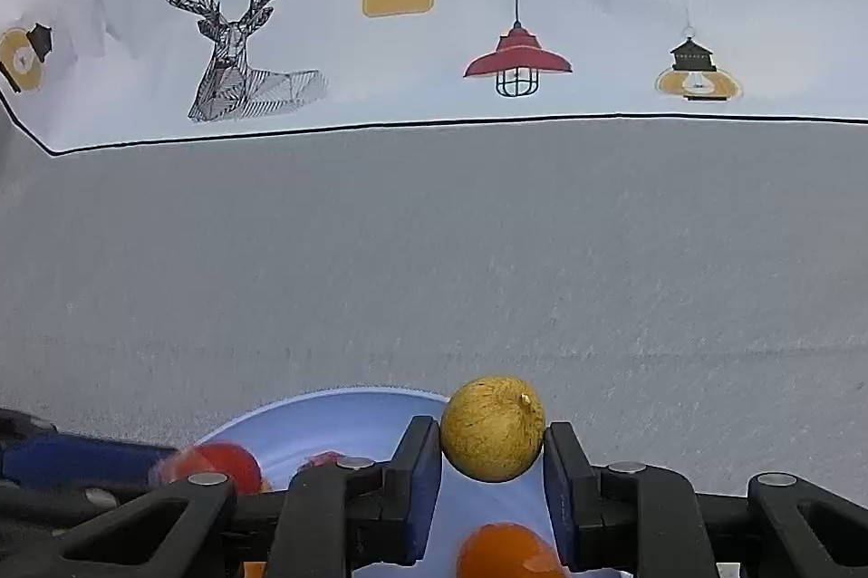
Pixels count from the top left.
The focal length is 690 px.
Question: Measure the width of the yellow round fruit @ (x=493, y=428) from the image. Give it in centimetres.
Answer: My estimate is 2.1 centimeters.

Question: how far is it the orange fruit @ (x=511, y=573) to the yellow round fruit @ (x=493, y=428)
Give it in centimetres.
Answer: ~10.1 centimeters

